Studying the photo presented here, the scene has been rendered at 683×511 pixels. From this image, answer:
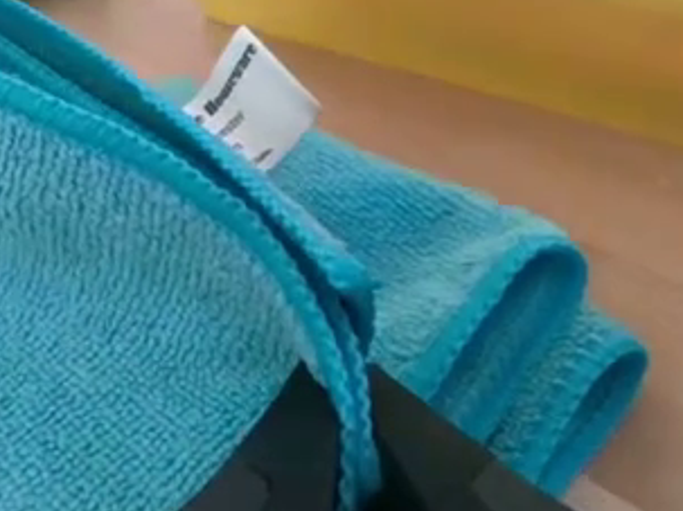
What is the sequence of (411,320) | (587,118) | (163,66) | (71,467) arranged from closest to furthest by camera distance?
(71,467)
(411,320)
(587,118)
(163,66)

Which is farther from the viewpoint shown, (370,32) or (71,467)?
(370,32)

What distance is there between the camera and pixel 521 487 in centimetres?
6.7

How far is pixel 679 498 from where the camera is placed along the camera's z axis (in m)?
0.12

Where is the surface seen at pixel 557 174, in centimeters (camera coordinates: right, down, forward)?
(5.1, -1.9, 18.0)

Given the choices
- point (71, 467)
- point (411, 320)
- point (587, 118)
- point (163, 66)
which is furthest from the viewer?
point (163, 66)

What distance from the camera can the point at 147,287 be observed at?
0.11 metres

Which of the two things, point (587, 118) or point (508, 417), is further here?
point (587, 118)

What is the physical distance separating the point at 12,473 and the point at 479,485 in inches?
2.93

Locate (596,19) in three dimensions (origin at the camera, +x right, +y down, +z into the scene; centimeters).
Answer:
(6.0, -5.6, 17.9)

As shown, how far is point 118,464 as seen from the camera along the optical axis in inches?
4.14

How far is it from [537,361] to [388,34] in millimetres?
126

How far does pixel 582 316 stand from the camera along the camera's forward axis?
0.430 ft

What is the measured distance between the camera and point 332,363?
9.2cm

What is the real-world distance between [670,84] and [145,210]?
134mm

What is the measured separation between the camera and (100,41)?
0.26 m

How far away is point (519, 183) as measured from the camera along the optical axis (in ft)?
0.59

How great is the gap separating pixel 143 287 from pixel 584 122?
0.13 meters

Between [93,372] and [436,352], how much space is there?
0.05 metres

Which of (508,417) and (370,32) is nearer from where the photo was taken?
(508,417)

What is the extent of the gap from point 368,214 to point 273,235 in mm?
47

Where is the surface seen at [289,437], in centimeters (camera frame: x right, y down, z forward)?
(-0.5, 1.9, 7.4)

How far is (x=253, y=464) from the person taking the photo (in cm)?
6.8
